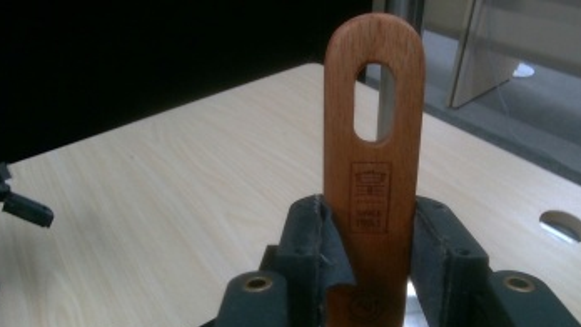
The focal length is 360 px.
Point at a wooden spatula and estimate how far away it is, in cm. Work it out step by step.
Location: (369, 172)
Endpoints: (329, 205), (412, 208)
Apparent size = sqrt((412 - 329)^2 + (208 - 205)^2) = 83 px
True size: about 2.2 cm
Depth = focal length * true size / apparent size = 360 * 2.2 / 83 = 9.5 cm
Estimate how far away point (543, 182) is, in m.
0.448
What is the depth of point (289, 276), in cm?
7.4
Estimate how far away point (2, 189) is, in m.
0.328
